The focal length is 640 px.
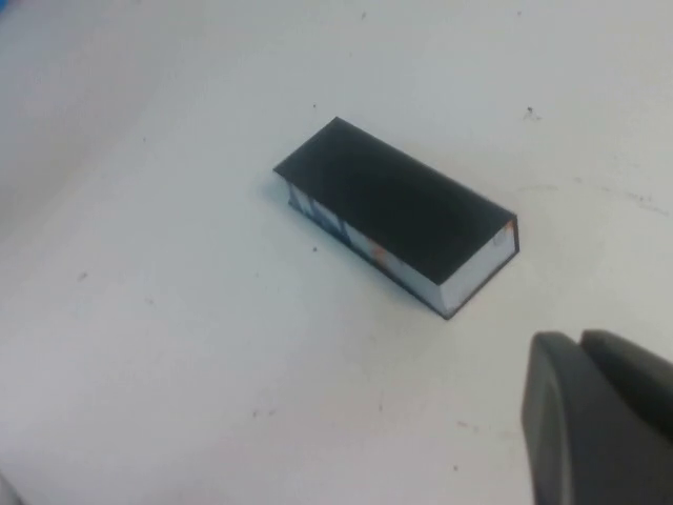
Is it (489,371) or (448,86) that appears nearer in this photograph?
(489,371)

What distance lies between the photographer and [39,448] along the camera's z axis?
17.26 inches

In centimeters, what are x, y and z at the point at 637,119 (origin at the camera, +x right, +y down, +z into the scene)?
(21.8, -10.6, 46.4)

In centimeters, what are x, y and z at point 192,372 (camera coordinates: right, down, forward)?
(-9.8, 7.4, 44.3)

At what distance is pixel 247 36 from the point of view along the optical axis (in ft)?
2.254

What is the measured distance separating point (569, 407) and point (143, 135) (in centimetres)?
60.7

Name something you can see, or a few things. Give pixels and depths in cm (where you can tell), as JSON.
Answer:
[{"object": "glasses case", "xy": [399, 214]}, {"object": "white table", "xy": [159, 348], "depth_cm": 46.5}]

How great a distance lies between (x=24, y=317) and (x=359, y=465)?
0.316 meters

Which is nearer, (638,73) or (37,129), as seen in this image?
(638,73)

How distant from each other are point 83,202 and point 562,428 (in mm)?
575

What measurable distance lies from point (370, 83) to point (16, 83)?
46.3 cm

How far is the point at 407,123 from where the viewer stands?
535 millimetres

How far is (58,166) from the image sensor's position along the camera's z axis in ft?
2.109

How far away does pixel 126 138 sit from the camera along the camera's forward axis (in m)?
0.639

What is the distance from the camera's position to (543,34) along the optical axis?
55.2 cm

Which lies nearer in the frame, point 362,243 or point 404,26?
point 362,243

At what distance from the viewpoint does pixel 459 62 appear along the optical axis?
56.1 cm

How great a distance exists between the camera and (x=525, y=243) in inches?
16.83
